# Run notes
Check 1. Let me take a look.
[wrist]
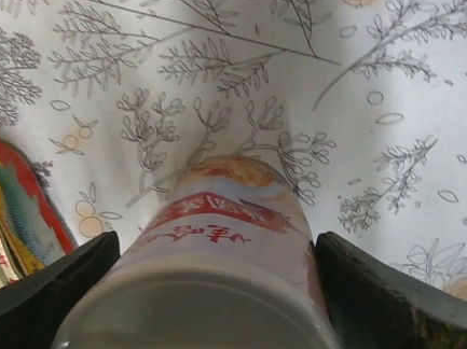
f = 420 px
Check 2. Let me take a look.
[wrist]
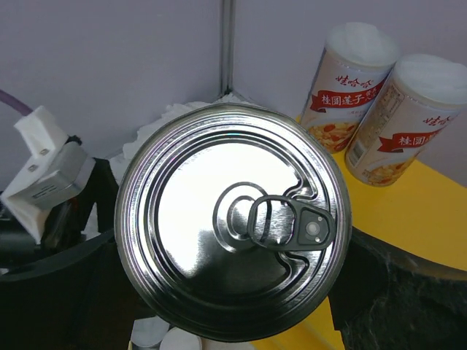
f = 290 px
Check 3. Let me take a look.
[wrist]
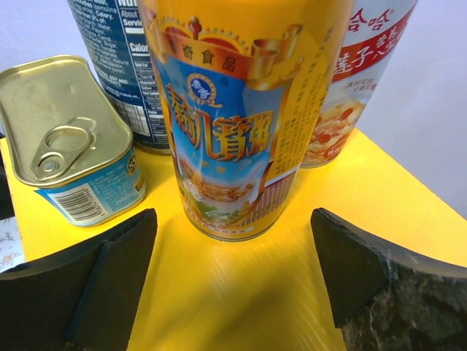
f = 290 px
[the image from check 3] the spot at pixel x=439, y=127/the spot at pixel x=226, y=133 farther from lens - The spot at pixel x=439, y=127.
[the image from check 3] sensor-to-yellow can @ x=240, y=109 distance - 84 mm.
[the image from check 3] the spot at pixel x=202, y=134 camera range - 95 mm.
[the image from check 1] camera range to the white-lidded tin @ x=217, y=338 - 76 mm.
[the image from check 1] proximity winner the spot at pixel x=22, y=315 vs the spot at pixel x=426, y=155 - The spot at pixel x=22, y=315.
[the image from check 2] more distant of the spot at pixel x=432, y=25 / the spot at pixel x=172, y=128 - The spot at pixel x=432, y=25.
